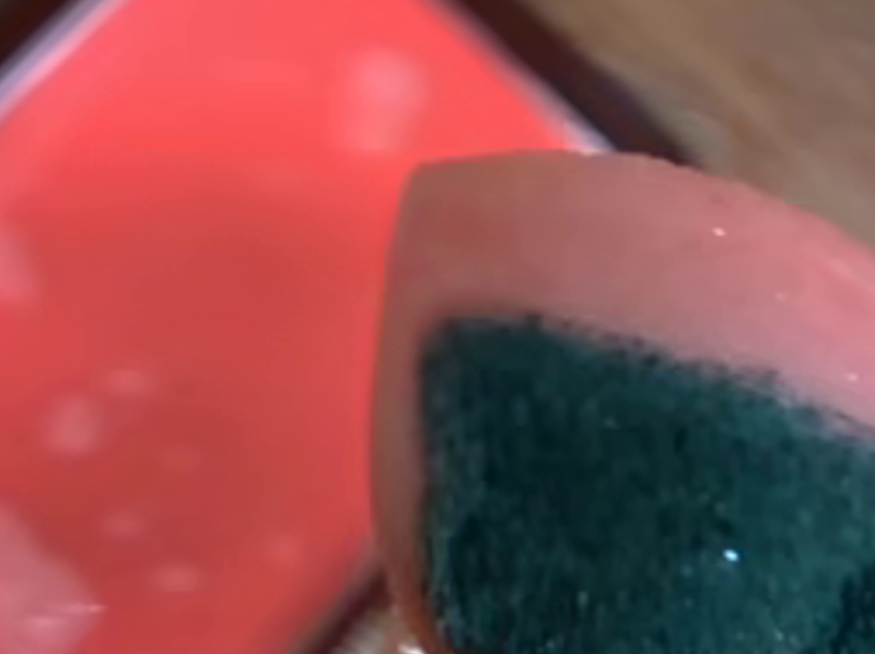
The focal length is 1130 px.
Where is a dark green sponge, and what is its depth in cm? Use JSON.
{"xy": [707, 555], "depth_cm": 7.4}
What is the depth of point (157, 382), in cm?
32.5
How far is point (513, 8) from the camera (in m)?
0.351
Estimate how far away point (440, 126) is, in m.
0.344
